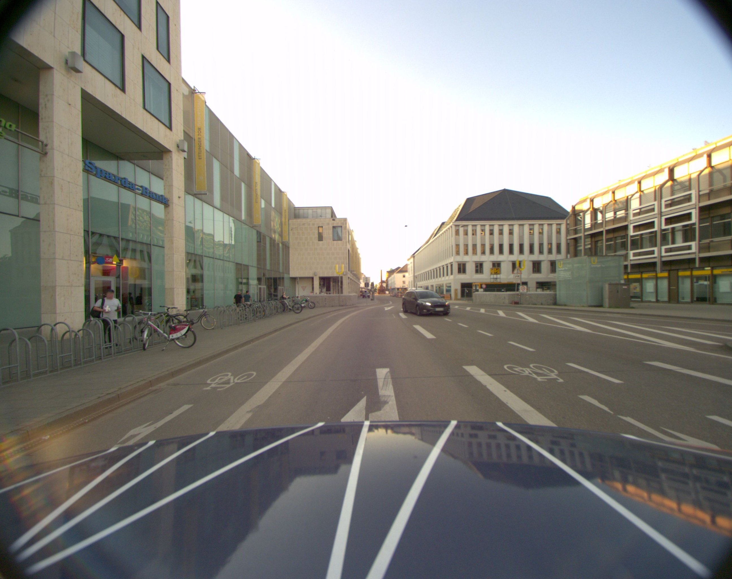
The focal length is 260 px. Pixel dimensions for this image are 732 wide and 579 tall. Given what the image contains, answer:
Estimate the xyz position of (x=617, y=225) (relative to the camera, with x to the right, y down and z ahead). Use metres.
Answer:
(26.08, -6.95, 26.84)

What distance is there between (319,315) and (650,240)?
109 feet

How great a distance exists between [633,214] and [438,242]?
30.6 meters

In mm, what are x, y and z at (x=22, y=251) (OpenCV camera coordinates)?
(-13675, -1603, 10179)

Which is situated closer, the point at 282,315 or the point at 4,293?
the point at 4,293

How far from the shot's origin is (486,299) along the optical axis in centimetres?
2891

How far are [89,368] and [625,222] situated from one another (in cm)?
4067

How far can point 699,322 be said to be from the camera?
11.9 meters

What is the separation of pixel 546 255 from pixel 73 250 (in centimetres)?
5312

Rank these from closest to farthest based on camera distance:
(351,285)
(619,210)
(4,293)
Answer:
(4,293) → (619,210) → (351,285)

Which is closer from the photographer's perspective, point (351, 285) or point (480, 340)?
point (480, 340)

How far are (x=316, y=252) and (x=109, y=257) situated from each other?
30759 mm

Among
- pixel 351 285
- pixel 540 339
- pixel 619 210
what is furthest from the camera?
pixel 351 285

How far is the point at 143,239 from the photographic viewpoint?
15601 mm

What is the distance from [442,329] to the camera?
397 inches

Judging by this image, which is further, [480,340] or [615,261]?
[615,261]

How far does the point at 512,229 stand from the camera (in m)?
46.6

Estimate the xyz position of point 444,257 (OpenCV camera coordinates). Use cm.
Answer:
(1489, -674, 4974)

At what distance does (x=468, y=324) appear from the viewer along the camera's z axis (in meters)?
11.1

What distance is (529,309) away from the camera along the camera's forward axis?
19.7m

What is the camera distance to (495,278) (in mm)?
43387

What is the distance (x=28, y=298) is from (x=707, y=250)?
42591 mm

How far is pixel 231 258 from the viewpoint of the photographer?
25.5 metres
